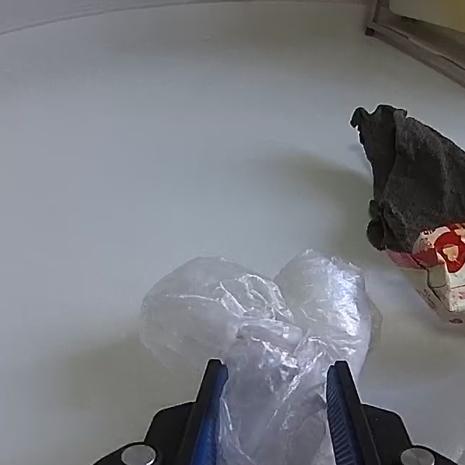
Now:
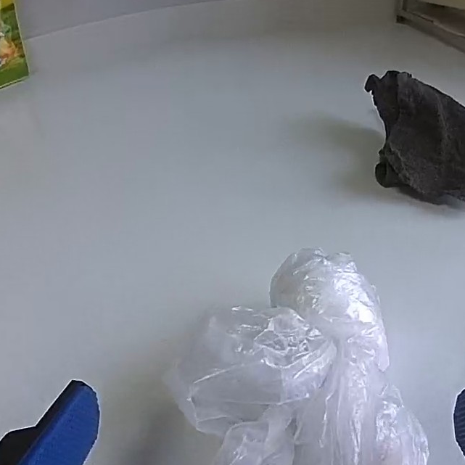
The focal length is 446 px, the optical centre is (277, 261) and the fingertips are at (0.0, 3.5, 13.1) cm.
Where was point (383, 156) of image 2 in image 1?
[378, 213]
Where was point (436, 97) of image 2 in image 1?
[437, 142]
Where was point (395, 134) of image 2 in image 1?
[391, 186]
